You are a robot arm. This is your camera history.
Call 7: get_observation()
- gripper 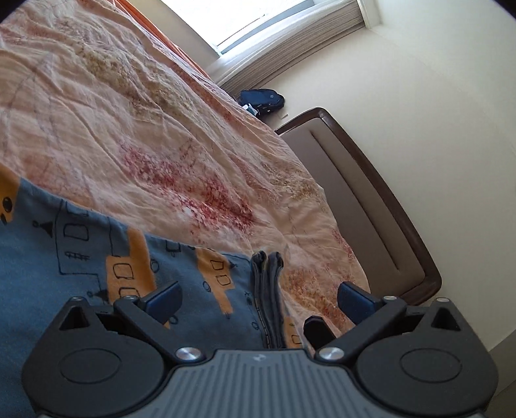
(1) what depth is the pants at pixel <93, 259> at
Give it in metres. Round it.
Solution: 0.1 meters
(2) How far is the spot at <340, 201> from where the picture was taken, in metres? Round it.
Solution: 1.6 meters
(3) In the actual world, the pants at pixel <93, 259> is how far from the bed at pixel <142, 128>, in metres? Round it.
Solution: 0.2 meters
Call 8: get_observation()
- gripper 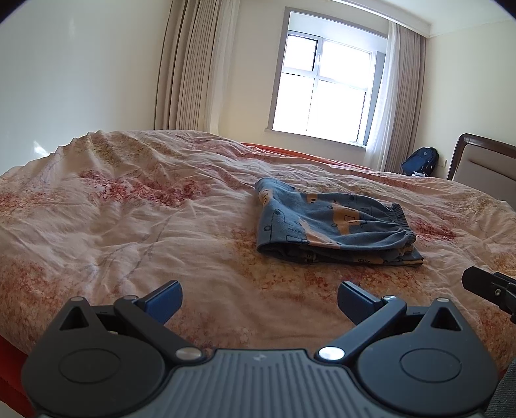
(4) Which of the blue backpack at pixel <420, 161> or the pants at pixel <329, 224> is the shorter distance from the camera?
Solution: the pants
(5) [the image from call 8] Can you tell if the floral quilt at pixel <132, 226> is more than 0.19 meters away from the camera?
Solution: yes
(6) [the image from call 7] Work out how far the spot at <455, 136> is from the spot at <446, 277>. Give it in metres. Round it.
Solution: 1.1 meters
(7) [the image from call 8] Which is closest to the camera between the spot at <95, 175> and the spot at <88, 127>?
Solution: the spot at <95, 175>
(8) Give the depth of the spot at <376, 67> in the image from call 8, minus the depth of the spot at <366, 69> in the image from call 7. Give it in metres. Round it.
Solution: 0.8 meters
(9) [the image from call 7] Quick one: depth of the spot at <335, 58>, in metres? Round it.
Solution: 2.3 meters
